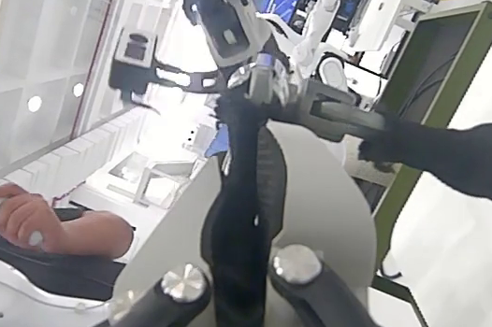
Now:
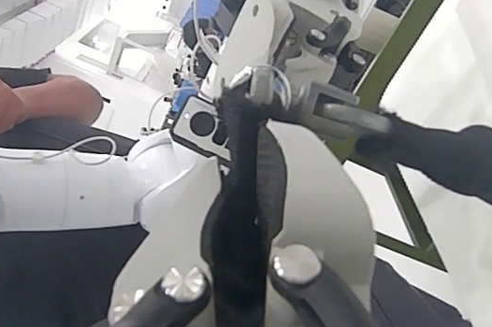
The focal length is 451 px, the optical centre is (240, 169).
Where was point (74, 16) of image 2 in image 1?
[105, 149]
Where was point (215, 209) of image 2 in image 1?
on the gripper
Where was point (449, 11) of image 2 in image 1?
hidden
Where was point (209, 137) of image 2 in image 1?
hidden
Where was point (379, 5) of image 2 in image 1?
hidden
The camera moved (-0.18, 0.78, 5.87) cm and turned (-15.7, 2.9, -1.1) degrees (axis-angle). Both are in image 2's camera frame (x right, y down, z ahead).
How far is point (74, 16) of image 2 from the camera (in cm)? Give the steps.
In image 1: (105, 149)
Lens distortion: small
Without the rotation = (105, 149) rotated by (15.7, -2.9, 1.1) degrees = (73, 16)
Parallax in x = 73 - 74 = -1 px, too small to triangulate
Estimated depth ~ 580.7 cm
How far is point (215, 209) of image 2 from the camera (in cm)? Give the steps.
In image 1: it moves with the camera, so can't triangulate
Estimated depth ~ 10.9 cm
